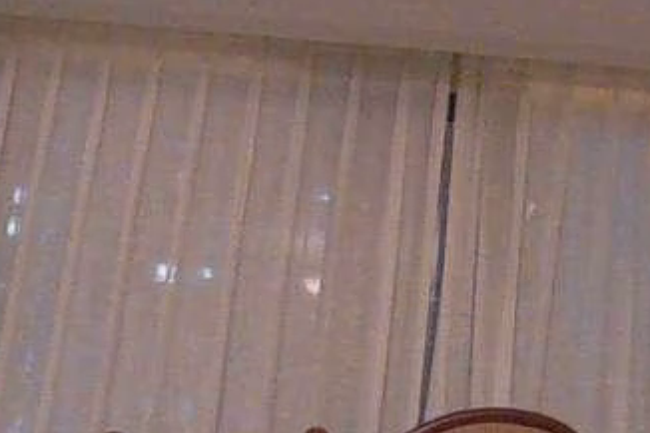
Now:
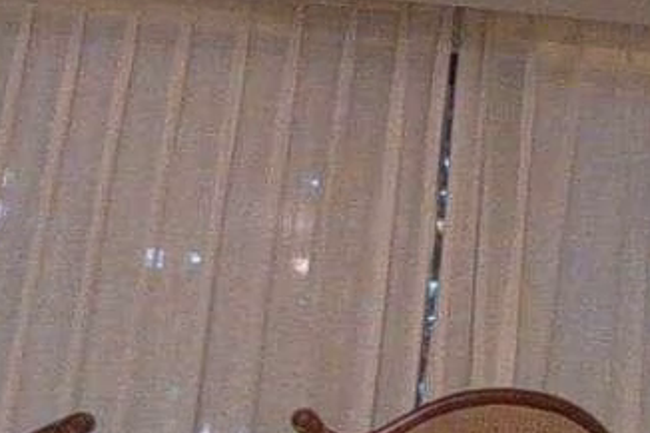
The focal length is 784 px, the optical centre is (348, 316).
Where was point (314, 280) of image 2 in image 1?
[324, 307]
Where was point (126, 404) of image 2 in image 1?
[152, 423]
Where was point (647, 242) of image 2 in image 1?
[633, 269]
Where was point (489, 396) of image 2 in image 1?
[486, 415]
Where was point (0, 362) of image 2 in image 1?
[35, 385]
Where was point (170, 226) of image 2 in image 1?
[190, 257]
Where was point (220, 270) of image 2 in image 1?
[236, 298]
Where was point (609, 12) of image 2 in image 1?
[594, 58]
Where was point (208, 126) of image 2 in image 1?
[225, 165]
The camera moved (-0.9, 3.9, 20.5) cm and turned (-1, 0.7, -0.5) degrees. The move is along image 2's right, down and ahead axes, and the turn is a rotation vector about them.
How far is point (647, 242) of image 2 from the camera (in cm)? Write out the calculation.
Same point in image 1: (633, 269)
Lens distortion: small
With the camera's turn undone = (633, 269) rotated by (1, -0.7, 0.5) degrees = (623, 258)
Shift in x = 623 - 647 = -24 px
Pixels from centre = 623 - 348 = 275 px
Depth = (focal length * move right - pixels from centre * move ahead) / shift = (784 * (-0.9) - 275 * 20.5) / (-24) = (-705.6 - 5637.5) / (-24) = -6343.1 / (-24) = 264.3 cm
